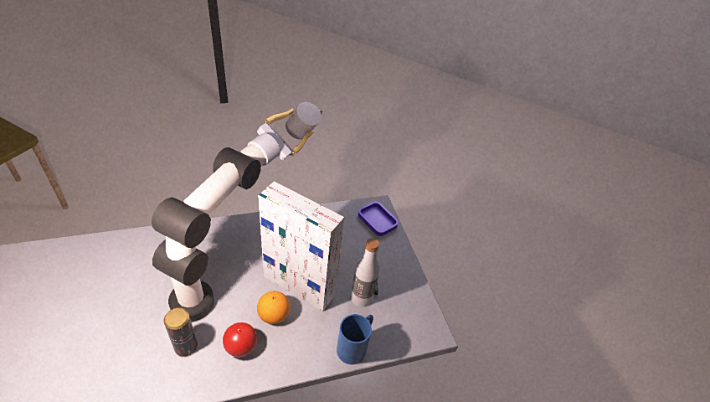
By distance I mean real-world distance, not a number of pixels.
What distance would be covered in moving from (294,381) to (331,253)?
12.25 inches

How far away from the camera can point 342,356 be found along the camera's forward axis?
3.536 feet

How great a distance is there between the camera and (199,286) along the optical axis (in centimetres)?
109.5

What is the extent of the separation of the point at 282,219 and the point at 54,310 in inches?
24.47

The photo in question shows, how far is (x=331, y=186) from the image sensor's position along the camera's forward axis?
9.077 feet

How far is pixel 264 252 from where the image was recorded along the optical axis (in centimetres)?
115.5

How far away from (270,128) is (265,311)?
1.589ft

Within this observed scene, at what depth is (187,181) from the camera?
2.67 metres

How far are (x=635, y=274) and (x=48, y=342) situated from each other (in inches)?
106.46

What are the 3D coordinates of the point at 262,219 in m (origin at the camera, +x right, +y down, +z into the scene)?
(-0.218, 0.042, 1.067)

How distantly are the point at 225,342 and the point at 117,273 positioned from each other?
0.39 metres

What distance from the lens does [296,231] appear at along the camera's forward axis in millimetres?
1023

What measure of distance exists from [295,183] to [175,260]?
5.829ft

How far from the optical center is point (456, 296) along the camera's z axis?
2.29m

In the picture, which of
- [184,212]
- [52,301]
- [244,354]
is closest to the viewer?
[184,212]

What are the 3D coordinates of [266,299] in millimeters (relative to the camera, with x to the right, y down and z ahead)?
(-216, 240, 1107)

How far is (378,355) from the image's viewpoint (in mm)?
1112

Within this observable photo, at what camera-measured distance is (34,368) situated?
39.67 inches

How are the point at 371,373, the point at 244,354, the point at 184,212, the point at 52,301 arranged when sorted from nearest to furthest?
the point at 184,212
the point at 244,354
the point at 52,301
the point at 371,373

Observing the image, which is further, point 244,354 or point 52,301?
point 52,301

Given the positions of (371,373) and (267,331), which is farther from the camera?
(371,373)

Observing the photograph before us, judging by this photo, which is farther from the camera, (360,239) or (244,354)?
(360,239)

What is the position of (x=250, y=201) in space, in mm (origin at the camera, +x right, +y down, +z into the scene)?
(-600, 2, 2609)
